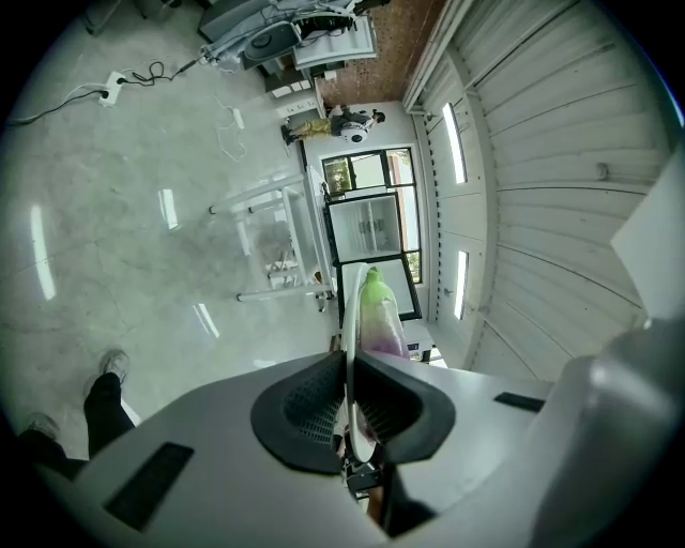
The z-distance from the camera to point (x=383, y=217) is one hundred twenty-one centimetres.
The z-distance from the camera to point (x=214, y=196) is ninety-nine centimetres.
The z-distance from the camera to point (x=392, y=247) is one hundred twenty centimetres.
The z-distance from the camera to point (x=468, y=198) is two hundred twenty-five centimetres.
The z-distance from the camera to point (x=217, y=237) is one hundred two centimetres.
